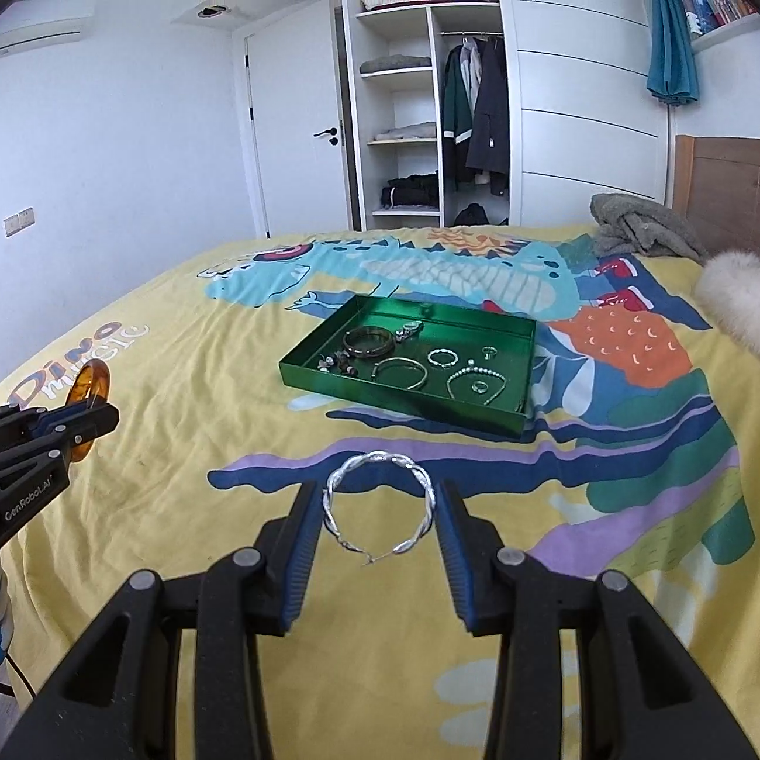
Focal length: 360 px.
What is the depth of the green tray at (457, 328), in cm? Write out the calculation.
Real size ≈ 30.5 cm
Edges: (309, 333), (530, 380)
Size in the image = √((530 − 309)² + (380 − 333)²) = 226 px
Depth = focal length × real size ÷ size in the image = 360 × 30.5 ÷ 226 = 48.6 cm
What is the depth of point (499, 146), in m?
1.211
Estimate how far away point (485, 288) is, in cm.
63.2
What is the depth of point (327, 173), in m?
1.876
